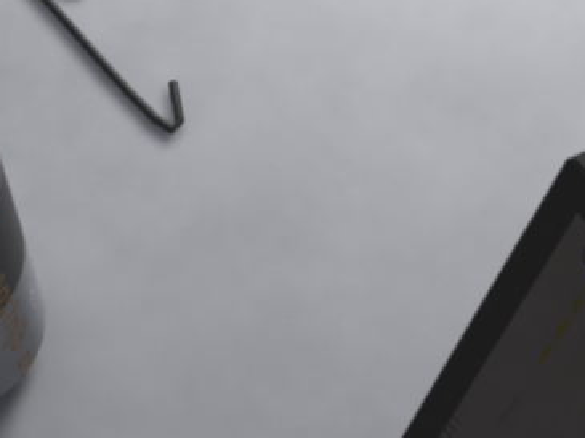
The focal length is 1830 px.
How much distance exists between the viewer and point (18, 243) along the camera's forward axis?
0.550 metres

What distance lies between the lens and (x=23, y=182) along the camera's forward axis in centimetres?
63.5

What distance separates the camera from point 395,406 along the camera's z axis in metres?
0.591

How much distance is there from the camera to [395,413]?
0.590 metres

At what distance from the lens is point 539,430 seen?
0.426 metres
